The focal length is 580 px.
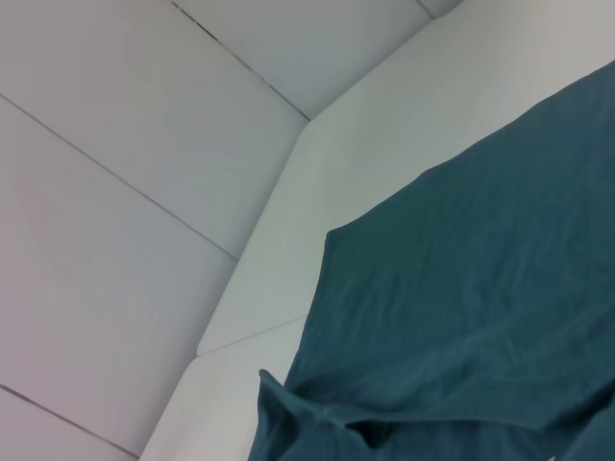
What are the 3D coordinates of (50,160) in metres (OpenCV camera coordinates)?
(-0.424, -0.116, 0.948)

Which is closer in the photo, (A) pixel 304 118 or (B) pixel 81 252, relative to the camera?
(B) pixel 81 252

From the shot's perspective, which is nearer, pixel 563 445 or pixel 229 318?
pixel 563 445

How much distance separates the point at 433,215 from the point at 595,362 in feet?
0.924

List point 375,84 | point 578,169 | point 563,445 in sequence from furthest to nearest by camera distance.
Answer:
point 375,84 → point 578,169 → point 563,445

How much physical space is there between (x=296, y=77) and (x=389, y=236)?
64.2 centimetres

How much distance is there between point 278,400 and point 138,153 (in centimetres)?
60.4

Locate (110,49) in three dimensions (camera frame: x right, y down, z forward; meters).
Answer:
(-0.362, -0.328, 1.052)

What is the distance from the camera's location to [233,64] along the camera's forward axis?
1214 millimetres

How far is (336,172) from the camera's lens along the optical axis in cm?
95.2

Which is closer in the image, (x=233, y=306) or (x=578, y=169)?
(x=578, y=169)

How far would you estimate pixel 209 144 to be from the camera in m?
1.134

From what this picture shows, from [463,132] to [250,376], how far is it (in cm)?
39.8

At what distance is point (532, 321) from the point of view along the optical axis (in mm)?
407

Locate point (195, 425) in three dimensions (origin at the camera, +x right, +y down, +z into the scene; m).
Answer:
(-0.158, 0.261, 0.789)

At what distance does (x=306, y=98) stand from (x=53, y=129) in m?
0.510

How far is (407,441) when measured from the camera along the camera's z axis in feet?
1.426

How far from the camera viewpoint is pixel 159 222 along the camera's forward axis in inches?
40.86

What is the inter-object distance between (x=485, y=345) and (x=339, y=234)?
36.5 cm

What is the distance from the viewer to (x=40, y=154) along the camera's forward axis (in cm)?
94.0

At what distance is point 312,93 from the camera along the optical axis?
1.227 m

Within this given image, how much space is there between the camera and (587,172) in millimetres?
457

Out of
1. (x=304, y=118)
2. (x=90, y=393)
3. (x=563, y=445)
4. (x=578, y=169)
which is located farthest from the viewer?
(x=304, y=118)
